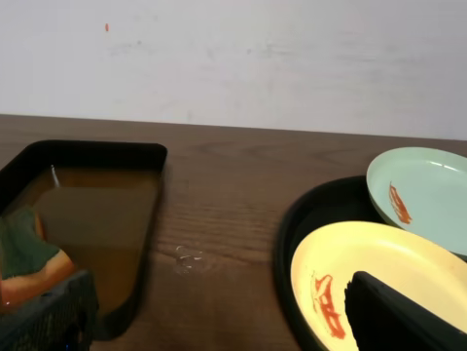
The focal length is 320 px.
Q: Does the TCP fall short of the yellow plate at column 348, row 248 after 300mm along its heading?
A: No
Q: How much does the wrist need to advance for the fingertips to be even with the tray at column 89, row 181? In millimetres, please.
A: 303mm
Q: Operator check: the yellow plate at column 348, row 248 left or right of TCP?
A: Right
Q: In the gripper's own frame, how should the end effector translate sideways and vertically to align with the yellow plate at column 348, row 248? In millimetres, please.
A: 134mm right / 144mm down
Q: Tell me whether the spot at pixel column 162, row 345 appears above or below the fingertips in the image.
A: Below
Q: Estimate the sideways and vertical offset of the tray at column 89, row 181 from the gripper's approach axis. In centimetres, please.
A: 17.8cm left / 12.0cm down
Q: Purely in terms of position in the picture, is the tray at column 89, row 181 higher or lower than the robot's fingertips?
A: Higher
